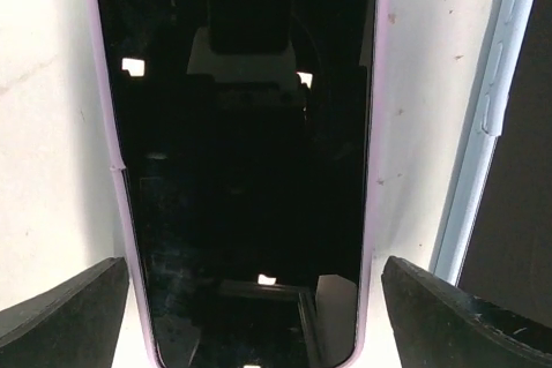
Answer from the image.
The axial distance from the jaws to the phone located at column 233, row 42 is 2.1 centimeters.
The lateral move that lines the hand up with the phone located at column 233, row 42 is 0.5 centimeters to the left.
